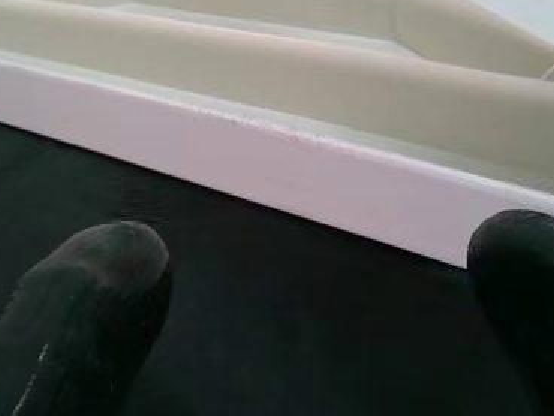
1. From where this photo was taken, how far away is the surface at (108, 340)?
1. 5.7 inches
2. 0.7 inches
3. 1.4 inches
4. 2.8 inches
4
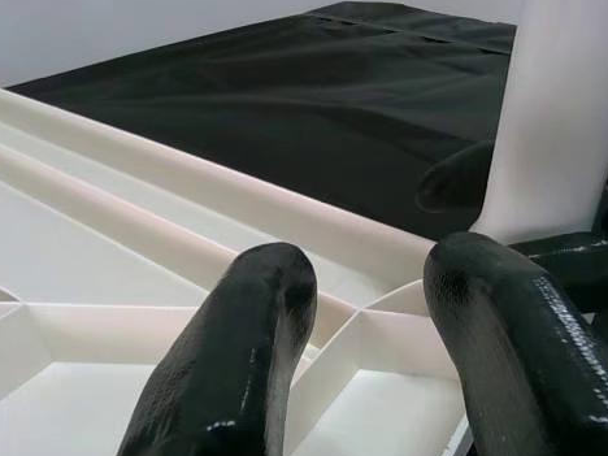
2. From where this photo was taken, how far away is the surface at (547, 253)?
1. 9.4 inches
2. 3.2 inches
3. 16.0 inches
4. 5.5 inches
4
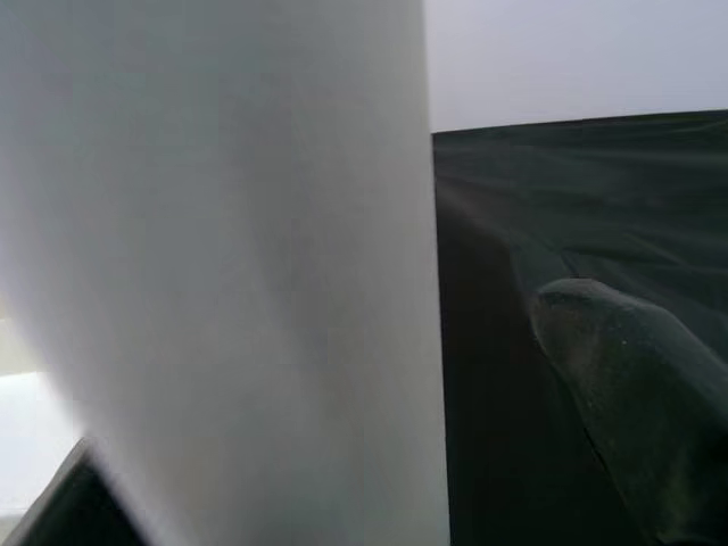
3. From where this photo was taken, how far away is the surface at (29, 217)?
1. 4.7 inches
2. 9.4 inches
1
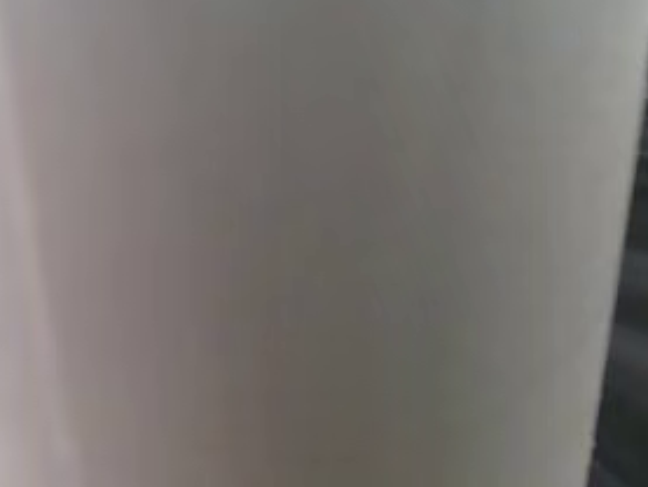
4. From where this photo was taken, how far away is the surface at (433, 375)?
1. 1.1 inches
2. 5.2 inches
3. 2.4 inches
3
